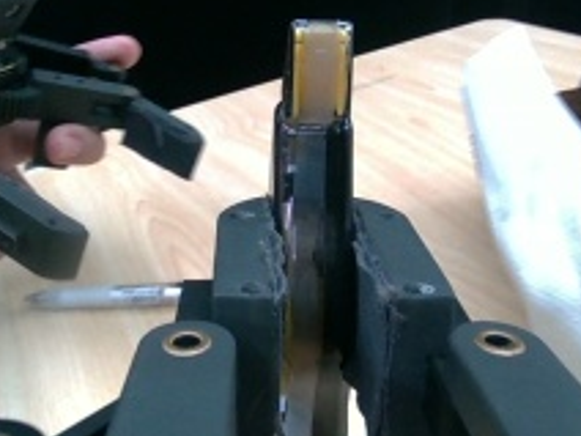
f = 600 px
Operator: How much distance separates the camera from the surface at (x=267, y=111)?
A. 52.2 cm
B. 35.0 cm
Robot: A
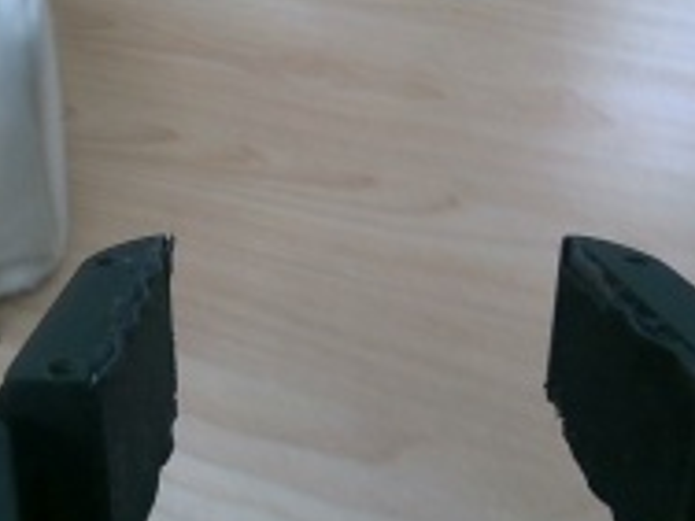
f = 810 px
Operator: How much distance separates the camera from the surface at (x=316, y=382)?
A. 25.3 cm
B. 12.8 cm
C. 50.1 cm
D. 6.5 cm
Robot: A
